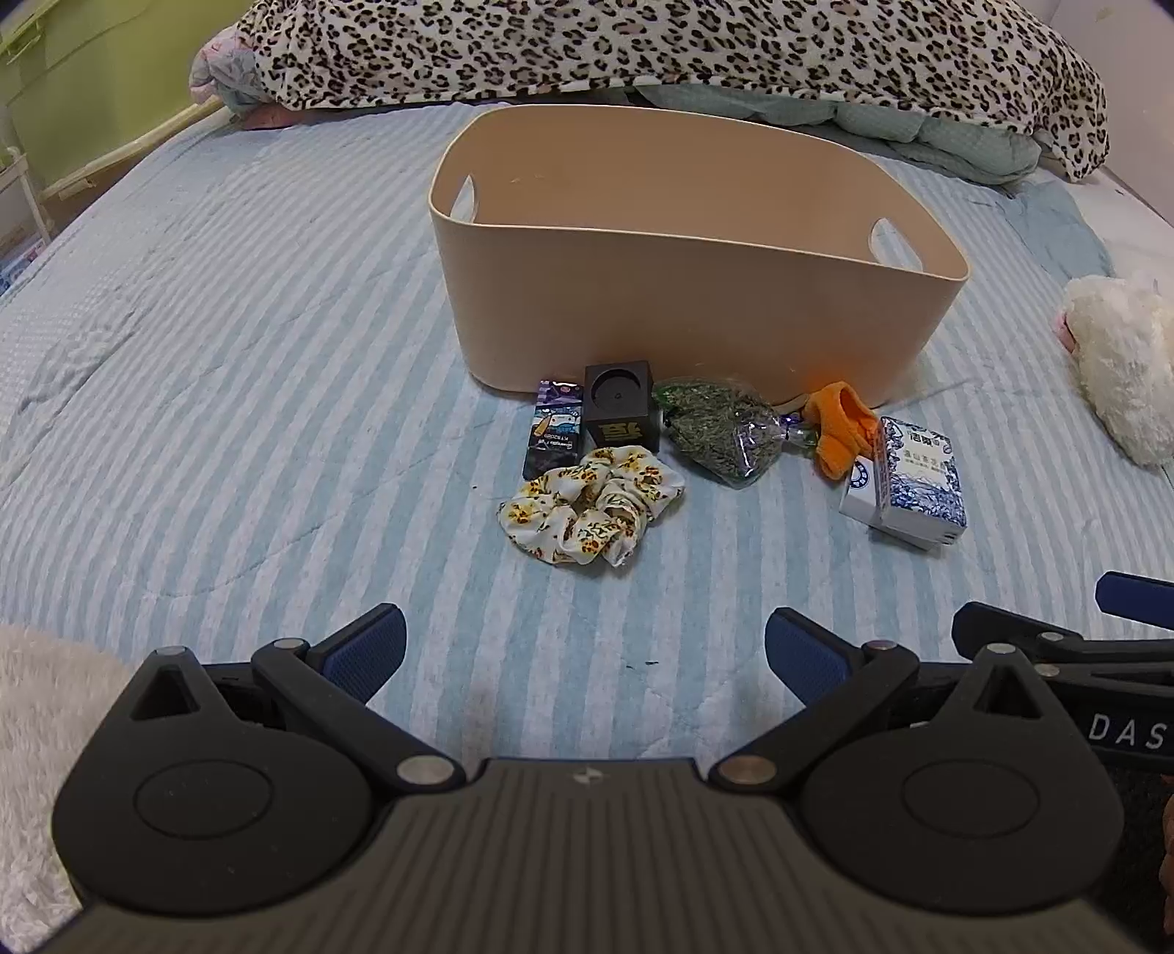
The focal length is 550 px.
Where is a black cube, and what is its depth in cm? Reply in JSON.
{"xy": [621, 404], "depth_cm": 26.4}
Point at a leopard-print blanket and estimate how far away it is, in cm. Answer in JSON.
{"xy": [660, 52], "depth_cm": 56.0}
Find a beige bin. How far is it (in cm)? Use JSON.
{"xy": [682, 309], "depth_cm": 24.4}
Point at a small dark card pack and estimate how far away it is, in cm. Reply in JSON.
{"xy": [551, 436], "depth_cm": 26.2}
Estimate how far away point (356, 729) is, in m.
0.066
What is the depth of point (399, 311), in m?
0.352
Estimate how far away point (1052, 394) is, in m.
0.330
